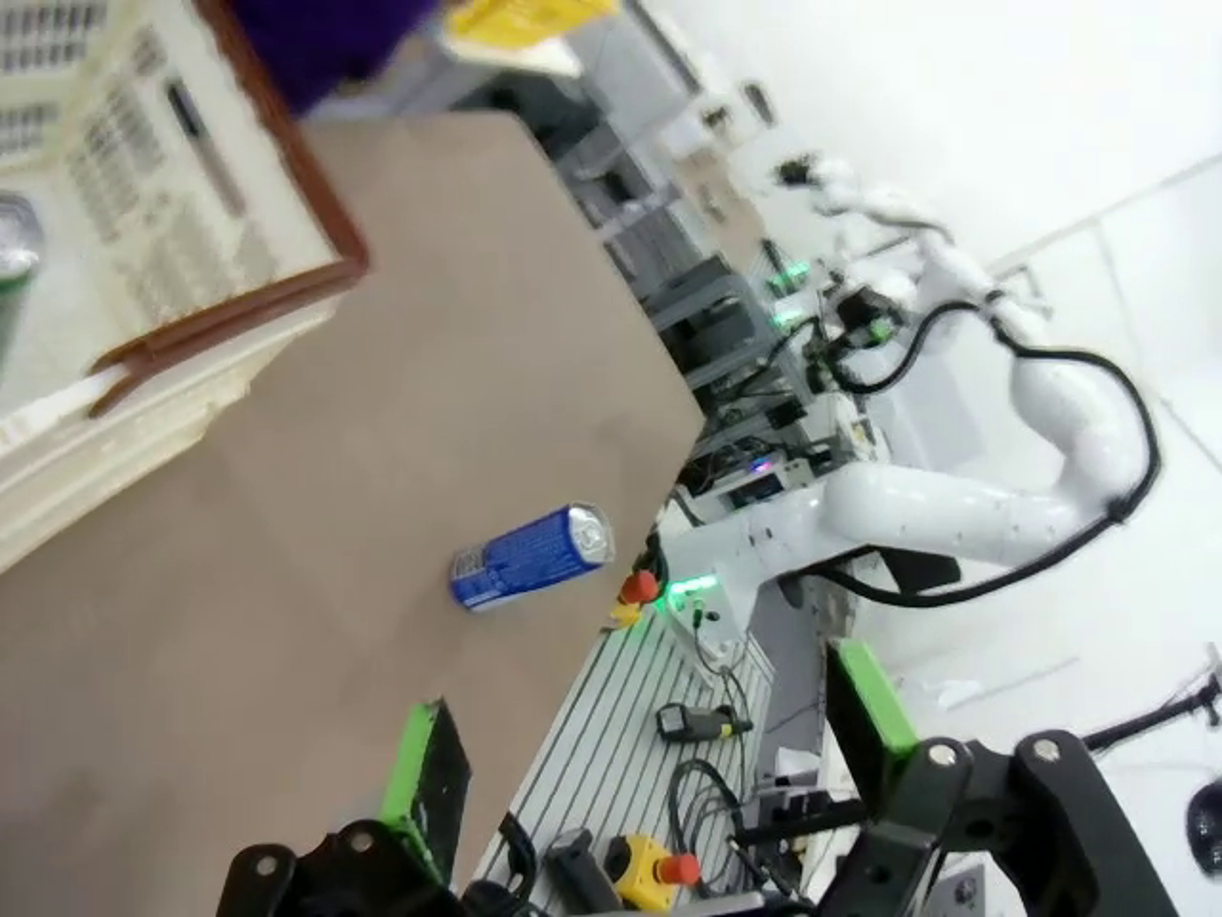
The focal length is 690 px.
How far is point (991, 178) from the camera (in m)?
3.590
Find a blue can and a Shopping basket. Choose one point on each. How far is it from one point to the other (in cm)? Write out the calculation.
Blue can: at (531, 554), depth ≈ 48.4 cm
Shopping basket: at (174, 213), depth ≈ 30.8 cm
Gap across the image ≈ 27.5 cm
Depth gap = 48.4 - 30.8 = 17.6 cm
Distance = √(gap across the image² + depth gap²) = √(27.5² + 17.6²) = 32.6 cm
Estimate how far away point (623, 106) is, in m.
3.711
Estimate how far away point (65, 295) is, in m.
0.318
